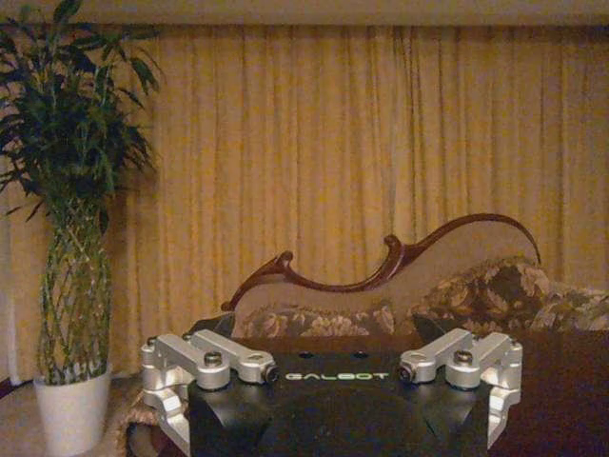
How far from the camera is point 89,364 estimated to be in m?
1.840

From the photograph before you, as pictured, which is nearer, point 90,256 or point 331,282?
point 90,256

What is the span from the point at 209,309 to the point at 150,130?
48.60 inches

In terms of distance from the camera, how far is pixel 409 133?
249.2 cm

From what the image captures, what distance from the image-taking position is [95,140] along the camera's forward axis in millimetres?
1729

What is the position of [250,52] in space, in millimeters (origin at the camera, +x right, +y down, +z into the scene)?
(-362, -1182, 2443)

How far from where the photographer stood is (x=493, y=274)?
67.85 inches

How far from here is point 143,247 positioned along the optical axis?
2.439 meters

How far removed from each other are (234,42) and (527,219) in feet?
7.559

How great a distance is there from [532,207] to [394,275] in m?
1.285

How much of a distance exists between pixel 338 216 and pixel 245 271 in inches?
28.22

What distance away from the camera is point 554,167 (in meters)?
2.546

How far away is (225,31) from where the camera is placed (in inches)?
95.77

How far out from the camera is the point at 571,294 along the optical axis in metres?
1.663

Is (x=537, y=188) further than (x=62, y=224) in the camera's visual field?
Yes

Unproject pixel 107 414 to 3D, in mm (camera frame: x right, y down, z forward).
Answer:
(-1101, 1006, 2053)

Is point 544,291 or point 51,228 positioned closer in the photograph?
point 544,291

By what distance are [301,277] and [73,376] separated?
120.1 centimetres

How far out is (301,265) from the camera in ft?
8.195

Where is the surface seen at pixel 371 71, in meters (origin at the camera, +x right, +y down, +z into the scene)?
(0.435, -1.068, 2.470)

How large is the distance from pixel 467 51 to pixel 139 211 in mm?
2440
